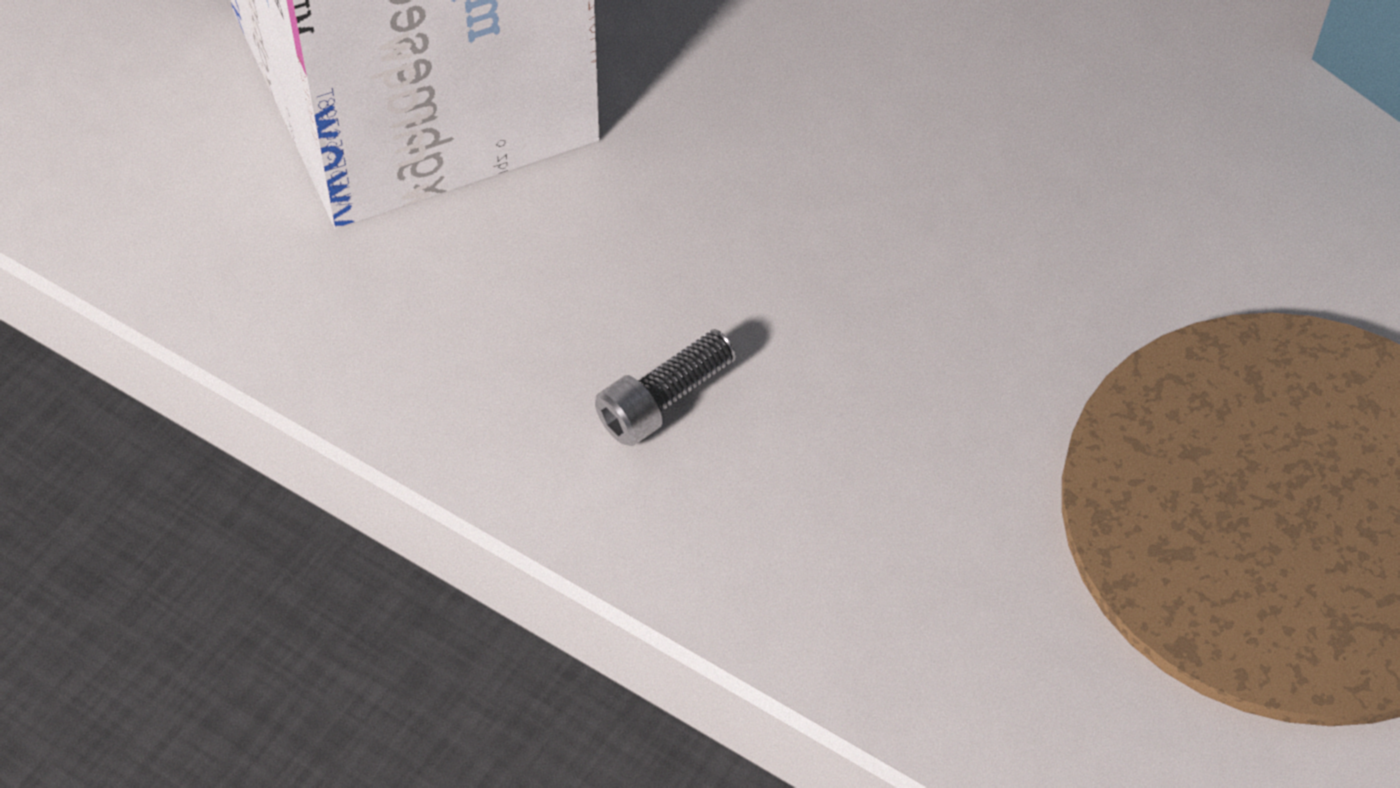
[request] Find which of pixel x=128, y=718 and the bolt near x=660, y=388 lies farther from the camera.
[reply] pixel x=128, y=718
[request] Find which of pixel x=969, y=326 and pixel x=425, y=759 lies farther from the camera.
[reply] pixel x=425, y=759
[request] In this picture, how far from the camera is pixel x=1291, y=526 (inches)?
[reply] 17.8
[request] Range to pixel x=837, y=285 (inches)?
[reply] 19.3
